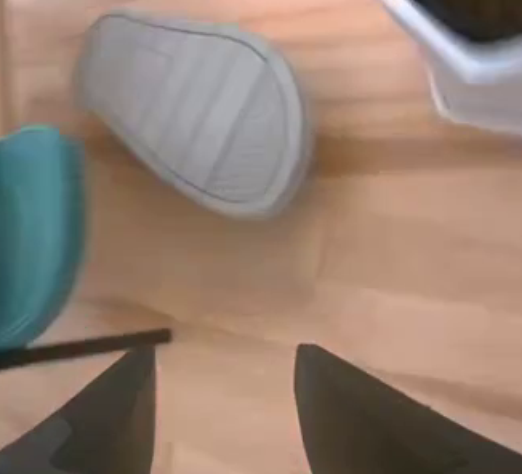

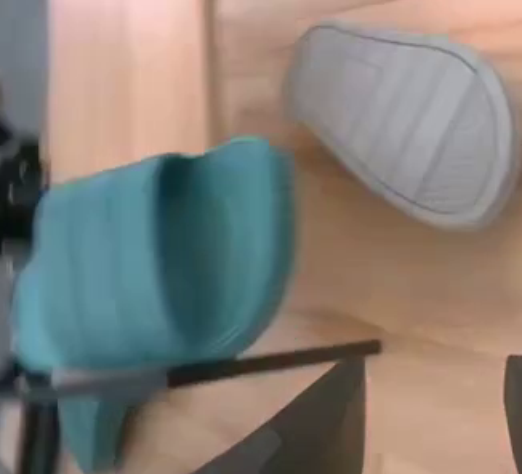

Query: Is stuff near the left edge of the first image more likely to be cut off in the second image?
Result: no
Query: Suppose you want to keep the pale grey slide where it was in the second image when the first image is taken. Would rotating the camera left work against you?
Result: no
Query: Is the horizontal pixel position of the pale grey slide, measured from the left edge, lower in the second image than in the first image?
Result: no
